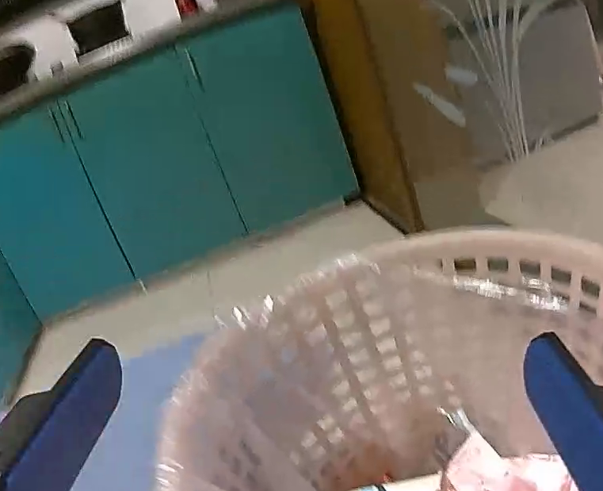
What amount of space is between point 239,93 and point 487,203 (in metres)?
0.91

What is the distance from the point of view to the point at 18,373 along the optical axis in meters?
1.32

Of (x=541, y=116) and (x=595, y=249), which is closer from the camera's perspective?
(x=595, y=249)

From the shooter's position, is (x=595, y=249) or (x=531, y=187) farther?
(x=531, y=187)

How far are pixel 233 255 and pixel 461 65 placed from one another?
3.608ft

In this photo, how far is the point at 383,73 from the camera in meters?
1.13

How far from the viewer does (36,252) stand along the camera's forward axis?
59.56 inches

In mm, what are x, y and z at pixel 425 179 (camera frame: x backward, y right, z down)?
(-1160, 301, -159)

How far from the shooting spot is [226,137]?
5.012 ft

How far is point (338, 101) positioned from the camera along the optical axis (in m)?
1.59

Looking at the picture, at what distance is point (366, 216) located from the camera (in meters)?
1.61

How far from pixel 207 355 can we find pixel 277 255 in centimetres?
126.6

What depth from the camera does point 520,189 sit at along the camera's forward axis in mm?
742

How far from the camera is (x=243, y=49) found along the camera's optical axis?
1.44 metres

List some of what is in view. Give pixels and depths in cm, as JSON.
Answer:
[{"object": "lined pink basket", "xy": [492, 243], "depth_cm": 31.2}]

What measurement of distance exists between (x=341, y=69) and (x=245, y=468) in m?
1.32

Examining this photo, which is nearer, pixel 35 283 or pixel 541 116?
pixel 541 116

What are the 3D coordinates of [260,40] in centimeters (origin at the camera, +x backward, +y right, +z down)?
(-144.2, -13.5, -64.3)
